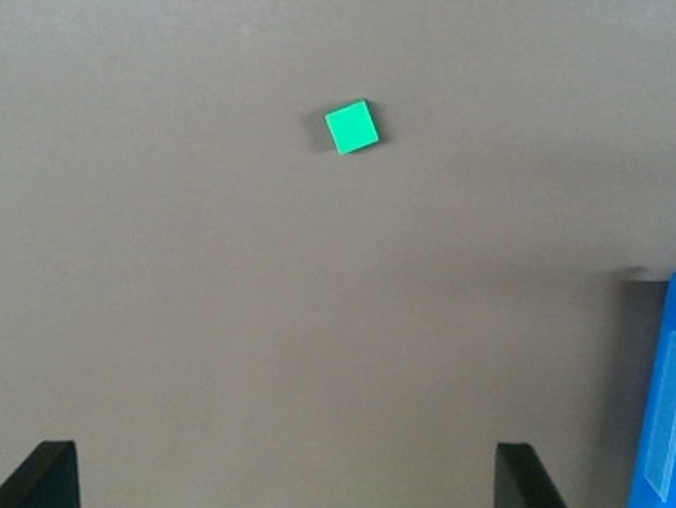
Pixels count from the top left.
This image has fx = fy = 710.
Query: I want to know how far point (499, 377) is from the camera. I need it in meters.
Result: roughly 0.66 m
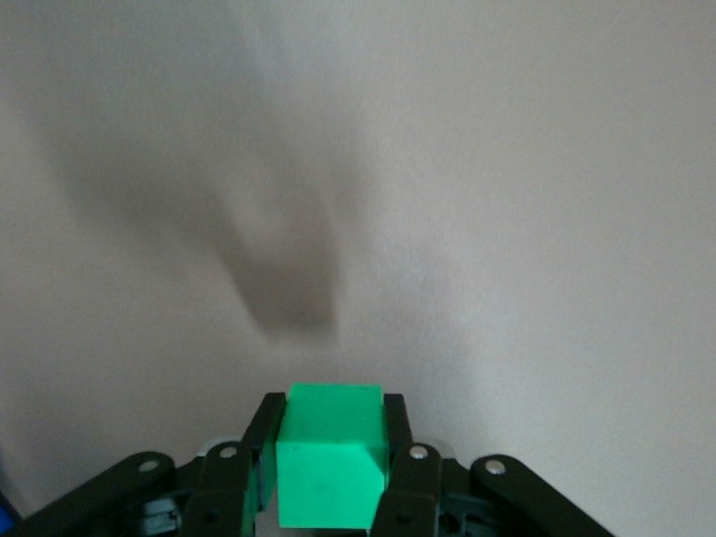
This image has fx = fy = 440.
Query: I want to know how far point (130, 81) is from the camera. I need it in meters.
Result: roughly 0.16 m
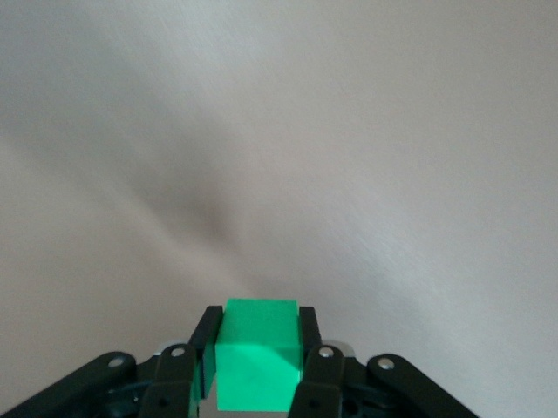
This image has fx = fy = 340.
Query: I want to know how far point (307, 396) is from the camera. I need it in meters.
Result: roughly 0.09 m
